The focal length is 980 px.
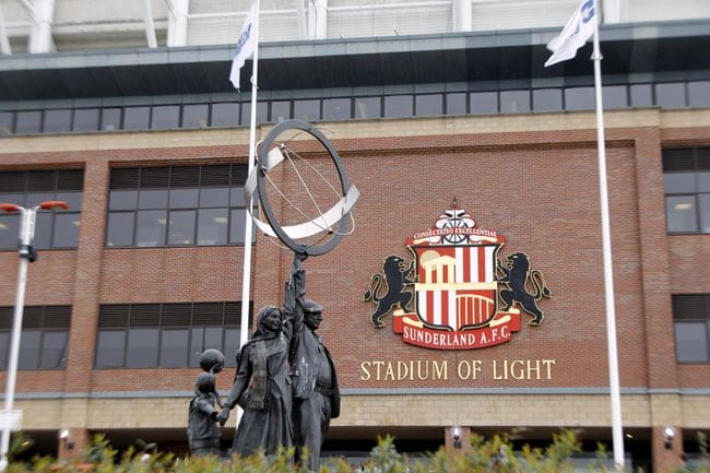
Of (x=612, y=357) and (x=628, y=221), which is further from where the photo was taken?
(x=628, y=221)

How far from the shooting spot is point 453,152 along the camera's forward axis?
35.3 meters

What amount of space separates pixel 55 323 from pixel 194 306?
18.0 ft

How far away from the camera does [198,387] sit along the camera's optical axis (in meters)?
13.8

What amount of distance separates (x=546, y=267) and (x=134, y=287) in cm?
1496

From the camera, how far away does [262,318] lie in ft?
42.5

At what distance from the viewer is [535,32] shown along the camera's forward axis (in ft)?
117

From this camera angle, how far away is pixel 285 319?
1307cm

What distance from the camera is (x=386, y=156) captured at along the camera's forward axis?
35594 millimetres

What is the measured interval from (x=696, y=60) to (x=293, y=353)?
90.1ft

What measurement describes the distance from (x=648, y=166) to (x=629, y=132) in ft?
4.45

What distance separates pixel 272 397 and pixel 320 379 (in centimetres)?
78

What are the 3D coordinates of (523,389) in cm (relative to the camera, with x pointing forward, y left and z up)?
(3291, -565, -512)

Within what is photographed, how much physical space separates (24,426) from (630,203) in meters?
22.8

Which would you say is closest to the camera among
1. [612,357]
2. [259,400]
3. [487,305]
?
[259,400]

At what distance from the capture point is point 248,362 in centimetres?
1301

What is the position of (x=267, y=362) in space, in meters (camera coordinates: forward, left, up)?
(12.84, 1.15, -1.64)

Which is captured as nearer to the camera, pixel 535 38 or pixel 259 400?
pixel 259 400

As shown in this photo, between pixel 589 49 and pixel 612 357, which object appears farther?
pixel 589 49

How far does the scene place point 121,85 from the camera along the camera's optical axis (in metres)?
38.9

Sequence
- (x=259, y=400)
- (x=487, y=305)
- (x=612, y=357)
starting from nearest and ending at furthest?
1. (x=259, y=400)
2. (x=612, y=357)
3. (x=487, y=305)

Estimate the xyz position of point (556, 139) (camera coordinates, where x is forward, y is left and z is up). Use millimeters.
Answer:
(34688, -7113, 3431)

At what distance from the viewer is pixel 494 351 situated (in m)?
33.5
